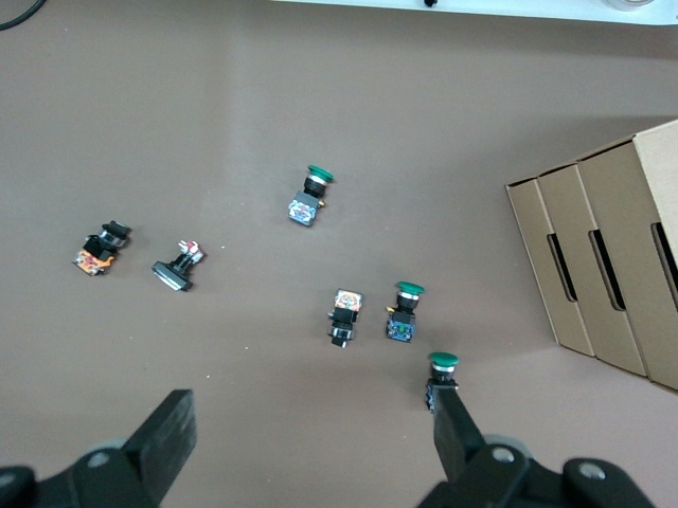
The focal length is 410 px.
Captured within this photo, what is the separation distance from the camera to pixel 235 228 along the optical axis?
576mm

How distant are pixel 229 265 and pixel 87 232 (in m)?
0.21

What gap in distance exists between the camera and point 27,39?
0.57m

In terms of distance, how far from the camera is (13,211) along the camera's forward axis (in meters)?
0.57

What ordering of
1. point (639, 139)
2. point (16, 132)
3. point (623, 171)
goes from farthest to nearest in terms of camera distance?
point (16, 132) > point (623, 171) > point (639, 139)

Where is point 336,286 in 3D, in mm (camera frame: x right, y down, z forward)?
(-7, 43, 578)

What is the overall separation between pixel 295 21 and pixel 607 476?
0.63 meters

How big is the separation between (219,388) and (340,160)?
365 millimetres

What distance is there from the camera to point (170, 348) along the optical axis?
0.57 metres

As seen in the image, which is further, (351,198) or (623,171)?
(351,198)

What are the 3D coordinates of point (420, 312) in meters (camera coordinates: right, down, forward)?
(0.111, 0.081, 0.580)

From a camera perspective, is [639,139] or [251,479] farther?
[251,479]

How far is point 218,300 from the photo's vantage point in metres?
0.58

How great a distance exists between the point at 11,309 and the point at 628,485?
0.71 meters

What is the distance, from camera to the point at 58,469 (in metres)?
0.57

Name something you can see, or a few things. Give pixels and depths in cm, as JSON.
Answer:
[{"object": "cardboard boxes", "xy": [608, 259], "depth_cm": 42.0}]

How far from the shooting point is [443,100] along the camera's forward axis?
58.0cm

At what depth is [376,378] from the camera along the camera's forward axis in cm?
58.0
